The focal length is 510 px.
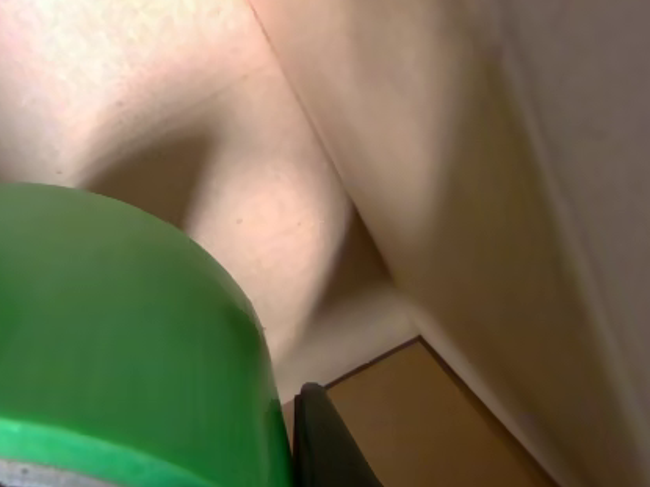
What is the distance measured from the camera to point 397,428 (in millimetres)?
146

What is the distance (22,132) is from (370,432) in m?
0.127

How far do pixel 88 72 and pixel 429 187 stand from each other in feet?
0.313

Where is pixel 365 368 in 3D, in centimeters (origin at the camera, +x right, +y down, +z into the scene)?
(1.3, 4.1, 16.8)

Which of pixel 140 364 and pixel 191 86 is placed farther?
pixel 191 86

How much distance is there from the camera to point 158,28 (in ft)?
0.415

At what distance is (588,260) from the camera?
0.189ft

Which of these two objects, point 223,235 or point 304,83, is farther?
point 223,235

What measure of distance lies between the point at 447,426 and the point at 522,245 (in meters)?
0.089

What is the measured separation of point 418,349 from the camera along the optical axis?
16.5 centimetres

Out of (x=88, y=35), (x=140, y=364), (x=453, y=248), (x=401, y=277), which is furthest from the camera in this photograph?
(x=401, y=277)

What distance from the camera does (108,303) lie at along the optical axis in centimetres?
6.9

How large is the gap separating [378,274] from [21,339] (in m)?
0.116

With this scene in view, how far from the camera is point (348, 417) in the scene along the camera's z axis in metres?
0.155

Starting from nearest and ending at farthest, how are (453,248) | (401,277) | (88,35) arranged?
(453,248) < (88,35) < (401,277)

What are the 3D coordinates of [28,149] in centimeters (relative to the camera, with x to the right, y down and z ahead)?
(-8.0, -2.5, 12.8)

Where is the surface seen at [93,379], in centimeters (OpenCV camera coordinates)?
(-2.8, 1.6, 5.8)

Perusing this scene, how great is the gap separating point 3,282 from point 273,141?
0.090 metres

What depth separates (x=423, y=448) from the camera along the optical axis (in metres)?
0.137

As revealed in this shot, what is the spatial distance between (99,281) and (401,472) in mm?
96

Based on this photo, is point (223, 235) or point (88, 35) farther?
point (223, 235)

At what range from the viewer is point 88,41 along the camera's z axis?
123 mm

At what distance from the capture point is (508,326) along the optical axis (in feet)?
0.285
